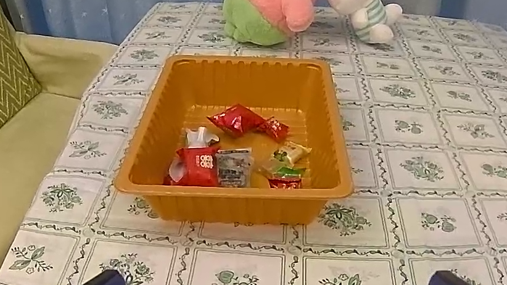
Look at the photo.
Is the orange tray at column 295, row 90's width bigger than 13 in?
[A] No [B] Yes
A
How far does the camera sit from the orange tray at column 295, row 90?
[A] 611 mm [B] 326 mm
A
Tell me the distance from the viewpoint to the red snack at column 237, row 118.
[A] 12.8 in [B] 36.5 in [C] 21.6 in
C
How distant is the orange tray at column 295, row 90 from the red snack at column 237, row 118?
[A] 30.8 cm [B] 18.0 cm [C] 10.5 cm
C
